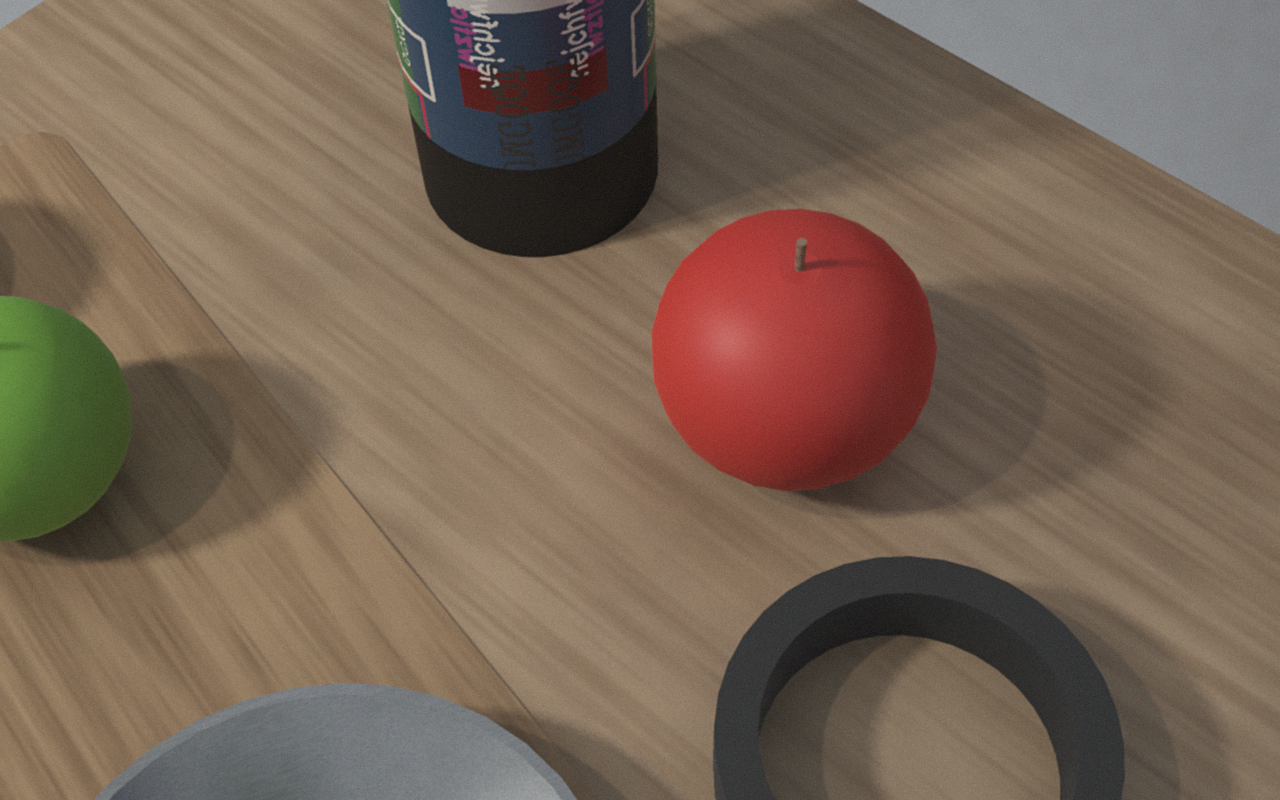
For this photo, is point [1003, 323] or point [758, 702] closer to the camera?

point [758, 702]

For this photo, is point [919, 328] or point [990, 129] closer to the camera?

point [919, 328]

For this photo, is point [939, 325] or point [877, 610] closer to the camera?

point [877, 610]

